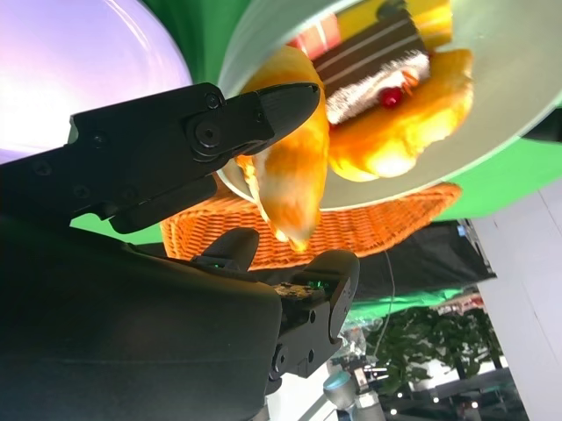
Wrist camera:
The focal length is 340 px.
Q1. Hey, which is nearer the camera, the surface at <194, 53> or the surface at <462, 337>?
A1. the surface at <194, 53>

Q2. Which is further off, the surface at <436, 250> or the surface at <374, 198>?
A2. the surface at <436, 250>

Q3. In three-dimensional space, how far apart are the surface at <374, 198> and the surface at <436, 250>? Roughly is fine.
A3. ~901mm

Q4. what is distance of the surface at <537, 202> to the camera
Roughly is fine.
A4. ~2046mm

Q5. Estimate the camera's range to the surface at <458, 162>. Roughly is fine.
A5. ~254mm

